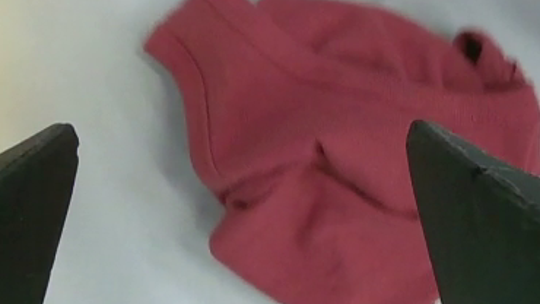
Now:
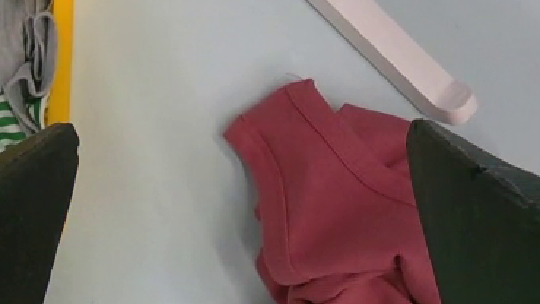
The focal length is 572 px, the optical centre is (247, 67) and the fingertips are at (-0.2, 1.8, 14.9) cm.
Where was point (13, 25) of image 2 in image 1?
out of view
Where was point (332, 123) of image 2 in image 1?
[251, 16]
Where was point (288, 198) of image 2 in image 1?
[209, 100]
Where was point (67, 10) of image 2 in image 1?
out of view
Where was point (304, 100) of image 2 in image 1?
out of view
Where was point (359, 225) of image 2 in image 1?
[281, 117]
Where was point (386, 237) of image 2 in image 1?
[310, 125]
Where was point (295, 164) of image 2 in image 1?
[215, 66]
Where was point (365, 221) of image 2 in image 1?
[288, 111]
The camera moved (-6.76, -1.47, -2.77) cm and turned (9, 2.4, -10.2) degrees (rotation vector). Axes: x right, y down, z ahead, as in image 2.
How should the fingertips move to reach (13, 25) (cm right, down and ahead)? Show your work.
Same point in image 1: out of view, so can't triangulate
Depth by eye ≈ 34.5 cm
Right of the camera = (x - centre x) · depth / focal length = (13 - 247) · 34.5 / 572 = -14.1 cm
Down from the camera = (y - centre y) · depth / focal length = (25 - 67) · 34.5 / 572 = -2.5 cm
From the fingertips = (right, down, depth) - fingertips = (-14.1, -2.5, 34.5) - (-0.2, 1.8, 14.9) = (-13.9, -4.3, 19.6) cm
Would the fingertips close on that exact spot? no
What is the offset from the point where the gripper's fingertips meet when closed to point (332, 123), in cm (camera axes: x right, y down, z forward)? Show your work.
Same point in image 1: (251, 16)
Lens distortion: small
Without the rotation = (251, 16) rotated by (-9, -2.4, 10.2) degrees = (228, 105)
Shift in x = 228 - 332 = -104 px
Pixels from centre = 228 - 247 = -19 px
Depth = (focal length · move right - pixels from centre · move ahead) / shift = (572 · (-6.76) - (-19) · (-2.77)) / (-104) = (-3866.72 - 52.63) / (-104) = -3919.35 / (-104) = 37.7 cm
Right of the camera = (x - centre x) · depth / focal length = (332 - 247) · 37.7 / 572 = 5.6 cm
Down from the camera = (y - centre y) · depth / focal length = (123 - 67) · 37.7 / 572 = 3.7 cm
From the fingertips = (right, down, depth) - fingertips = (5.6, 3.7, 37.7) - (-0.2, 1.8, 14.9) = (5.8, 1.9, 22.8) cm
Would the fingertips close on that exact spot? no
